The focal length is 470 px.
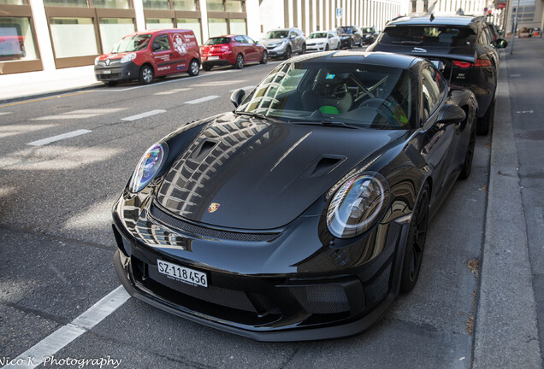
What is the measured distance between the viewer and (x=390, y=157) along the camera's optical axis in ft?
9.40

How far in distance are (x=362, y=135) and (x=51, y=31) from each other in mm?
20794

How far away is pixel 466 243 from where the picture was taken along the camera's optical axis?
3.72 m

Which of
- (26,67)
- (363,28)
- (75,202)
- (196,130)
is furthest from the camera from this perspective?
(363,28)

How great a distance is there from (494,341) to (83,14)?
2295cm

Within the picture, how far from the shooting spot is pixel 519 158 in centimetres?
594

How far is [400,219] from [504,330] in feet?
2.77

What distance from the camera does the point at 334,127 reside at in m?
3.34

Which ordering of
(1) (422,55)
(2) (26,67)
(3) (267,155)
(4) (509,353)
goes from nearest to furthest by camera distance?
(4) (509,353)
(3) (267,155)
(1) (422,55)
(2) (26,67)

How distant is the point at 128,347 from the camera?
252 cm

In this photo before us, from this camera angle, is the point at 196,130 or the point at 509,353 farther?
the point at 196,130

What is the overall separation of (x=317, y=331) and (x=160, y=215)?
41.9 inches

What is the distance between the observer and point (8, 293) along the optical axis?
3074 millimetres

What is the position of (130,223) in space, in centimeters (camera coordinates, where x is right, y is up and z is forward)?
(-80, -22, 267)

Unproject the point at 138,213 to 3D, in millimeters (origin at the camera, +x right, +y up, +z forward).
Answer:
(-775, -166, 2729)

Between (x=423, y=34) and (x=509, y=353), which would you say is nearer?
(x=509, y=353)

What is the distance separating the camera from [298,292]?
225cm

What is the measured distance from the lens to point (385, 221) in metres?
2.48

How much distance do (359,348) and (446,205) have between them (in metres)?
2.45

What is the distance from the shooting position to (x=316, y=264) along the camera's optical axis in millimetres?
2246

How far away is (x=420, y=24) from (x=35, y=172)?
5845 mm

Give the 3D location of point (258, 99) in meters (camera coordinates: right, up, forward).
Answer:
(-0.11, 0.71, 3.93)

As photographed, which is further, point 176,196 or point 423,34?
point 423,34
